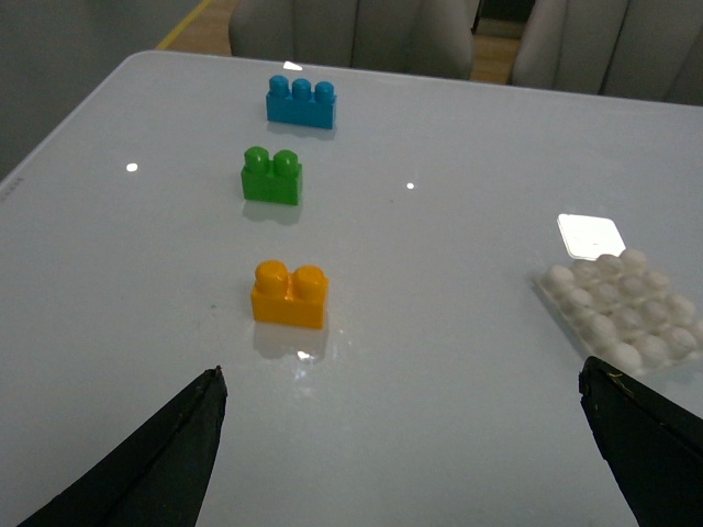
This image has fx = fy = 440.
Input: Where in the image can you see the table?
Output: column 133, row 253
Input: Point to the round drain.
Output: round drain not visible
